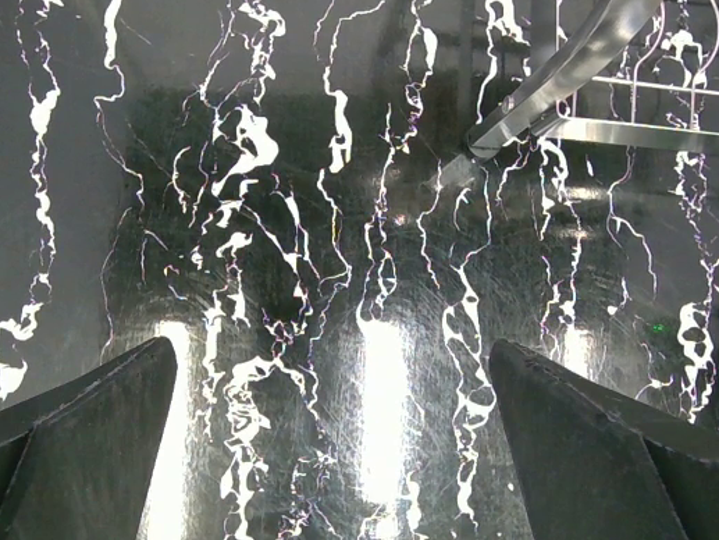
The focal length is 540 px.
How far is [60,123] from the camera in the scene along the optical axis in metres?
0.316

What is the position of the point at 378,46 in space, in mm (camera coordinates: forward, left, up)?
(351, -12, 143)

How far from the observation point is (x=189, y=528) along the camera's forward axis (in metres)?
0.309

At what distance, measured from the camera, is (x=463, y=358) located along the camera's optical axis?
343mm

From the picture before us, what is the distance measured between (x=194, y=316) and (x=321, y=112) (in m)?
0.149

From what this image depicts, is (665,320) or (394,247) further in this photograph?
(665,320)

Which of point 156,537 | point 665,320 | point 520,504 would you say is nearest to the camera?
point 156,537

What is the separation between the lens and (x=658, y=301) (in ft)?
1.203

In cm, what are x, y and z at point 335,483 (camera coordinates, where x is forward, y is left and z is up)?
(32.5, 1.4, -12.9)

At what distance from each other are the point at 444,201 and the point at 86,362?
0.237 meters

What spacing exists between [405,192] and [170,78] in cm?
16.0

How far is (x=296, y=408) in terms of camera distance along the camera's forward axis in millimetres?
325

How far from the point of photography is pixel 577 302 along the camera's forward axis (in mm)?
358

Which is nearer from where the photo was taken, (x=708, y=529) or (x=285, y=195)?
(x=708, y=529)

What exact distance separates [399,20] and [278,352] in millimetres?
226

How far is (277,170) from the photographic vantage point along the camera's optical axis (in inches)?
13.16

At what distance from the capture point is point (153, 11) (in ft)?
1.083

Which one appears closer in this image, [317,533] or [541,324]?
[317,533]

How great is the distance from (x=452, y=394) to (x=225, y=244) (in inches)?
6.62

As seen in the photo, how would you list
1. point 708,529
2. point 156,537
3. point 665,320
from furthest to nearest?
point 665,320 > point 156,537 > point 708,529

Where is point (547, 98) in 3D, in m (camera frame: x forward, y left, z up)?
(0.265, -0.090, 0.083)

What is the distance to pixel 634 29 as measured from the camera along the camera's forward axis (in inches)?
8.33

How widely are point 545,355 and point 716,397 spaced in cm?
12.6
